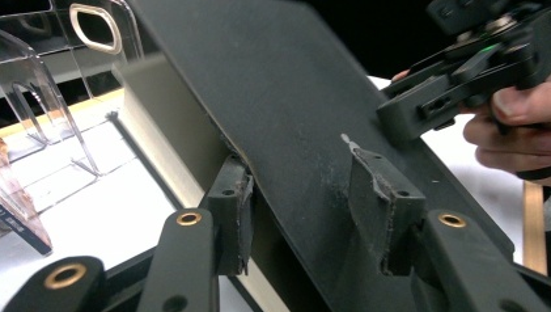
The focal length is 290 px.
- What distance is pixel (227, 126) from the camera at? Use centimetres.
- 10.2cm
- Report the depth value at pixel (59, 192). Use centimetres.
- 25.5cm
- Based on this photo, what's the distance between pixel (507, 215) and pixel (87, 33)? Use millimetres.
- 444mm
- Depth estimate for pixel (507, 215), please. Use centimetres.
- 24.1cm
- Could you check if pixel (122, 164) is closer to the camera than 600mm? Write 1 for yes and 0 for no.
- 1
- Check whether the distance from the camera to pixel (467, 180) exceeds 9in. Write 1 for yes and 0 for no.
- 1
